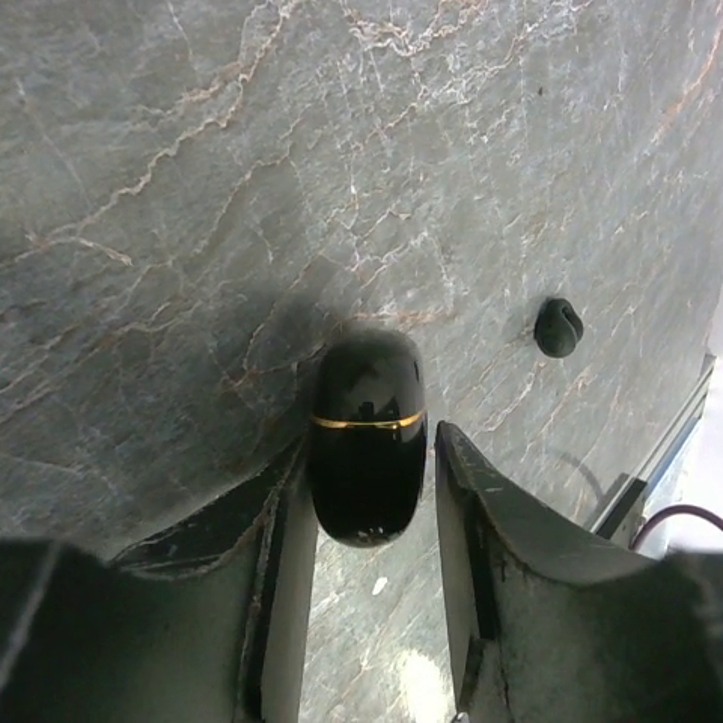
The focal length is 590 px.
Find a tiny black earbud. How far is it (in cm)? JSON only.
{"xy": [558, 332], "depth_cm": 23.6}
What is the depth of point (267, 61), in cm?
11.0
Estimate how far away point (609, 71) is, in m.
0.223
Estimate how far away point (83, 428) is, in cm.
10.4
